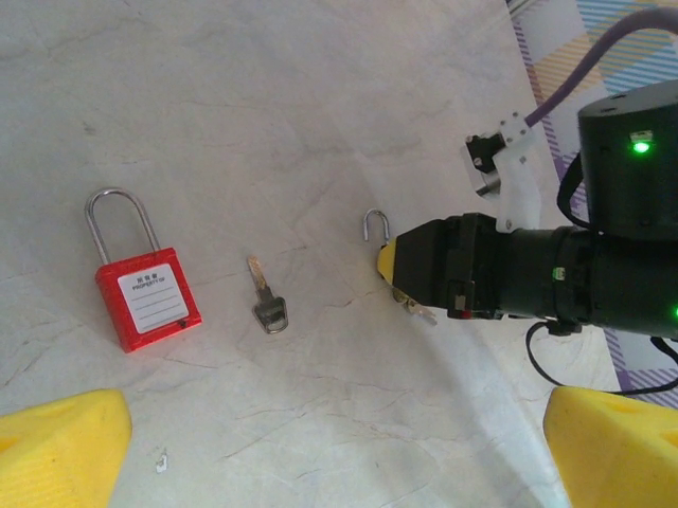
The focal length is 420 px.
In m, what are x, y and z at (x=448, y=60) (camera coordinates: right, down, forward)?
(0.143, -0.240, 0.510)

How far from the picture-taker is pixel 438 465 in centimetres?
32.6

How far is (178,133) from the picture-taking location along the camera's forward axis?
26.8 centimetres

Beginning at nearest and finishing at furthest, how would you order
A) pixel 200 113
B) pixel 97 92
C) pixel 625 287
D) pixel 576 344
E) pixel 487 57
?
pixel 625 287
pixel 97 92
pixel 200 113
pixel 576 344
pixel 487 57

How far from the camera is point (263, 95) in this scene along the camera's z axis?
1.043 feet

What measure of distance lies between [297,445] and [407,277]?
13.3 cm

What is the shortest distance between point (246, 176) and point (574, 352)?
454 millimetres

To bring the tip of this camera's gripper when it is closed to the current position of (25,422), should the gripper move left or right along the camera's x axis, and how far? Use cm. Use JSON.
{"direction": "left", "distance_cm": 5.6}

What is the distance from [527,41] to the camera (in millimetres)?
729

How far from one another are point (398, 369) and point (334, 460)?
0.286ft

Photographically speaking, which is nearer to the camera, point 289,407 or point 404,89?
point 289,407

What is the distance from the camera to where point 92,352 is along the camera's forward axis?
0.682 ft

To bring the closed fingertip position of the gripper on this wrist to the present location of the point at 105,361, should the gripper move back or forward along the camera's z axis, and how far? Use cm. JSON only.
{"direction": "forward", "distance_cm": 11.7}

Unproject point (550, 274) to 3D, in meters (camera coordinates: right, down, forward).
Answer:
(0.123, 0.011, 0.233)

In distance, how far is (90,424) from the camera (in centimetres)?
8.0

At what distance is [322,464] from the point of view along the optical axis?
267mm

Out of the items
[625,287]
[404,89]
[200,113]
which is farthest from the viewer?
[404,89]

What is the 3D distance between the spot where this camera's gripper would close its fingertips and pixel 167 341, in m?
0.166

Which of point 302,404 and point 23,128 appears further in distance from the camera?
point 302,404

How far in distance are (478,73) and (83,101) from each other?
486 millimetres

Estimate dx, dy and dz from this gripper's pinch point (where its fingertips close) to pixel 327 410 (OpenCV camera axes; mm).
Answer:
(-4, 69, 187)

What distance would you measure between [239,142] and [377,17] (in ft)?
0.837

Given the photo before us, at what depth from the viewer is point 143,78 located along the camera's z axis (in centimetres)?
26.3

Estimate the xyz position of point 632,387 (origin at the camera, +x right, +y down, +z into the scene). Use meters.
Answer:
(0.448, 0.198, 0.614)

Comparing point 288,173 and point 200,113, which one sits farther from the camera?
point 288,173

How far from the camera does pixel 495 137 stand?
0.269 metres

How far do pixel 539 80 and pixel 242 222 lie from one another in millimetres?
668
